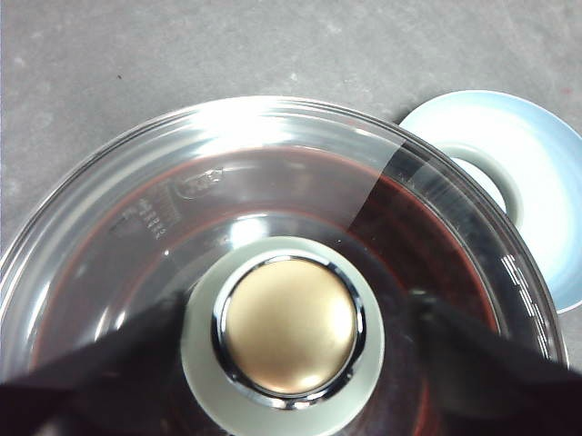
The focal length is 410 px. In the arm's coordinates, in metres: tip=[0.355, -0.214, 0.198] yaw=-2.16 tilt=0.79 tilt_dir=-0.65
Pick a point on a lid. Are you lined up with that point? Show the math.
Lid: at (183, 203)
Where the gripper would land if lowered straight down: (297, 301)
Gap right in the picture ≈ -0.057 m
Gap up in the picture ≈ 0.069 m
Picture right, in the arm's axes = (cos(yaw), sin(yaw)) = (cos(-2.16), sin(-2.16)) = (-0.556, -0.831)
Picture up, in the arm's axes = (-sin(yaw), cos(yaw)) = (0.831, -0.556)
Move = gap right × picture right + gap up × picture up = -0.057 × (-0.556, -0.831) + 0.069 × (0.831, -0.556) = (0.089, 0.009) m
Target = tip + move = (0.355, -0.214) + (0.089, 0.009) = (0.444, -0.205) m
Distance to move = √(0.089² + 0.009²) = 0.089 m
Lined up (within 0.02 m)? 0.089 ≥ 0.02, so no
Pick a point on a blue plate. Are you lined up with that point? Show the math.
Blue plate: at (514, 145)
Where the gripper would land if lowered straight down: (297, 301)
Gap right in the picture ≈ 0.209 m
Gap up in the picture ≈ 0.187 m
Picture right, in the arm's axes = (cos(yaw), sin(yaw)) = (cos(-2.16), sin(-2.16)) = (-0.556, -0.831)
Picture up, in the arm's axes = (-sin(yaw), cos(yaw)) = (0.831, -0.556)
Move = gap right × picture right + gap up × picture up = 0.209 × (-0.556, -0.831) + 0.187 × (0.831, -0.556) = (0.039, -0.278) m
Target = tip + move = (0.355, -0.214) + (0.039, -0.278) = (0.394, -0.492) m
Distance to move = √(0.039² + (-0.278)²) = 0.281 m
Lined up (within 0.02 m)? 0.281 ≥ 0.02, so no
